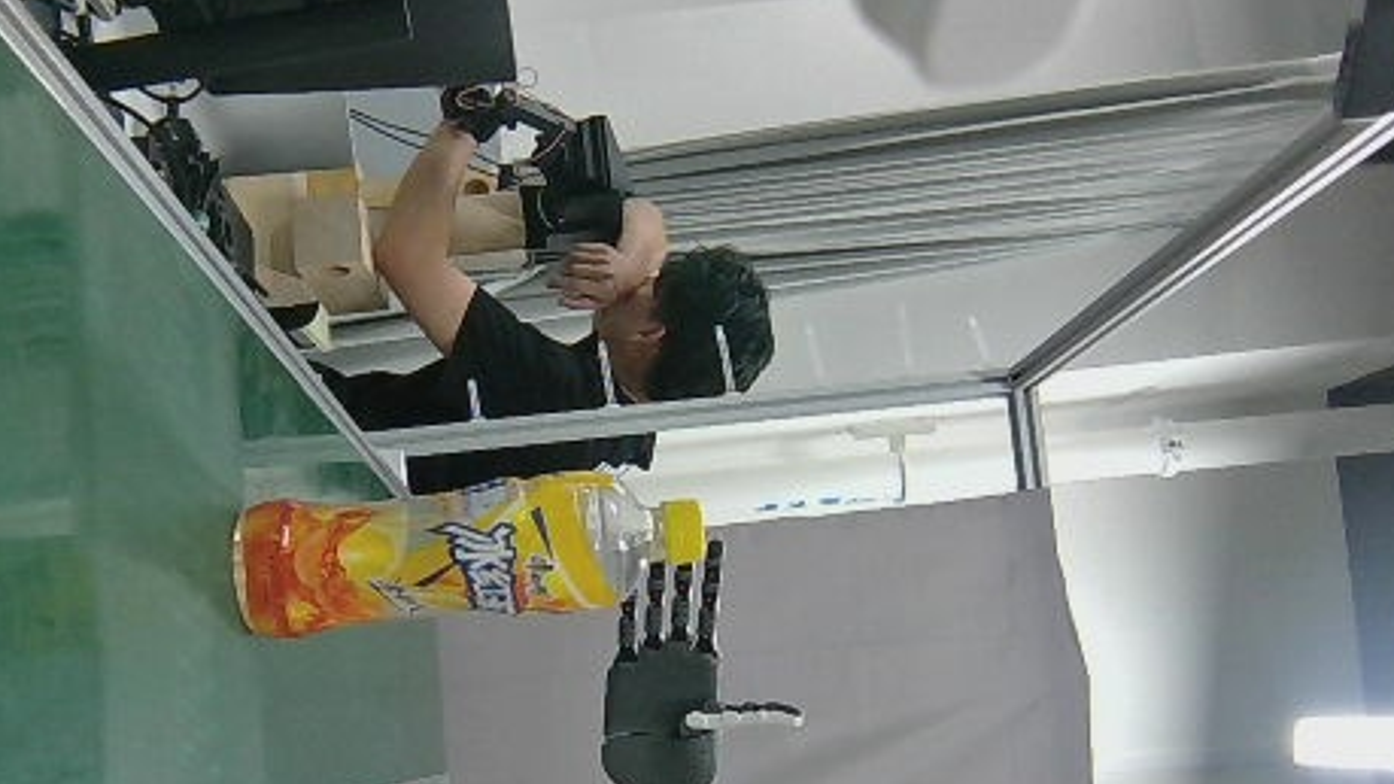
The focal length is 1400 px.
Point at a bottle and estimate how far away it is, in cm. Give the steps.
Pixel: (554, 542)
Opposite edges: (463, 491), (474, 609)
Size in the image = √((474 - 463)² + (609 - 491)²) = 119 px
True size ≈ 5.9 cm
Depth = focal length × true size / size in the image = 1400 × 5.9 / 119 = 69.4 cm
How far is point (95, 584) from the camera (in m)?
0.459
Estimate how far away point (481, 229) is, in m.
2.231
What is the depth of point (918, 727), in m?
1.674
